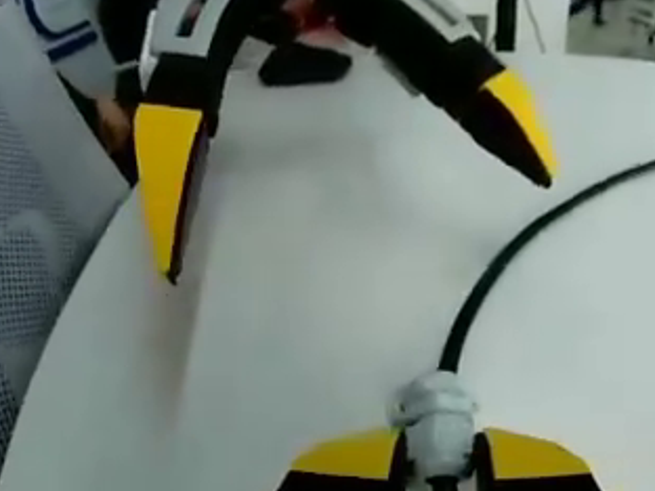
Need to know the nearer one: the gland at [437, 420] or the spot at pixel [64, 160]. Return JSON. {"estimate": "gland at [437, 420]"}
Can you see whether the spot at pixel [315, 286] or the spot at pixel [574, 137] is farther from the camera? Return JSON. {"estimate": "spot at pixel [574, 137]"}
depth of the spot at pixel [414, 412]
(Unit: centimeters) Return JSON. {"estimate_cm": 11.7}
Which one is farther, camera-wise: the spot at pixel [76, 267] or the spot at pixel [162, 296]? Return JSON. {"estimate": "spot at pixel [76, 267]"}
Depth estimate for the spot at pixel [567, 269], please. (Unit: centimeters) Return JSON. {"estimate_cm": 17.3}
Can you measure the spot at pixel [64, 160] to the gland at [437, 420] in centimeters? Return JSON. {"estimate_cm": 26.0}
Next, the distance between the spot at pixel [574, 137] and the spot at pixel [315, 286]. (Unit: centimeters) Return JSON. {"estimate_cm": 22.9}
